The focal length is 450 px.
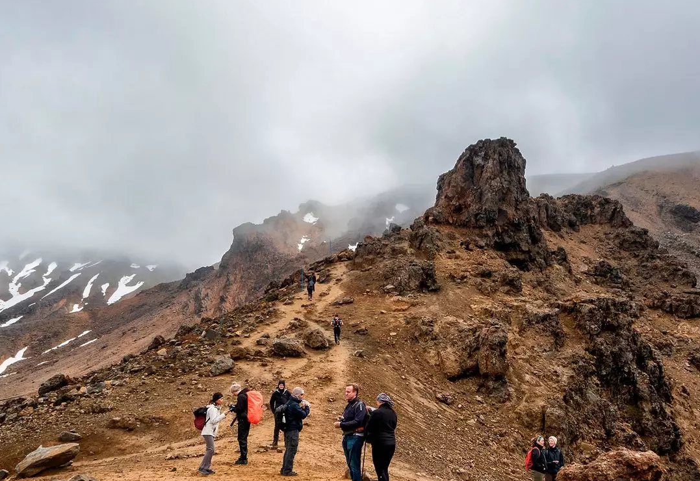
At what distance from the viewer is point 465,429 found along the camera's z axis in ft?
65.1

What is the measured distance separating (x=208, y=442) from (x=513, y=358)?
18.8m

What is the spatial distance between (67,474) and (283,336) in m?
13.6

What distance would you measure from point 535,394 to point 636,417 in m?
8.81

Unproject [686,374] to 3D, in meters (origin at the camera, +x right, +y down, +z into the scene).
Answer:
(30.00, 11.92, 35.06)

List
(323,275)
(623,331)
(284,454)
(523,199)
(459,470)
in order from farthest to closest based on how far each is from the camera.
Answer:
(523,199), (323,275), (623,331), (459,470), (284,454)

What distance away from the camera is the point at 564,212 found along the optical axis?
61.0 m

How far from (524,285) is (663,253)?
4011 cm

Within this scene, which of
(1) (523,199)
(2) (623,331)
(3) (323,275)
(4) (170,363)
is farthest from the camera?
(1) (523,199)

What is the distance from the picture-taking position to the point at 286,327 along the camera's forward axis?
89.0ft

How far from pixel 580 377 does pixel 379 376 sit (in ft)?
41.0

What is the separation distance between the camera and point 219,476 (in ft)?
36.2

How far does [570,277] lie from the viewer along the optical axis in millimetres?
44694

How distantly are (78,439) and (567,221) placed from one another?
60172mm

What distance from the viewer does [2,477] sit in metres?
11.6

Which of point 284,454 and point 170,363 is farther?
point 170,363

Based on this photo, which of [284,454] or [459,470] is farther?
[459,470]

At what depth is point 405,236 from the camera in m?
38.5

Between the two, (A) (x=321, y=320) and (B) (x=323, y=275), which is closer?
(A) (x=321, y=320)

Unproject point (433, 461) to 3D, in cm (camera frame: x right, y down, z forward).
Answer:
(319, 843, 1607)

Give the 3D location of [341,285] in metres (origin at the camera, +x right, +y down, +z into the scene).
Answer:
(-0.43, 3.59, 34.52)

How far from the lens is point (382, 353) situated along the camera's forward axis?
24.8 metres

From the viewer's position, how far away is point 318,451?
14.0m
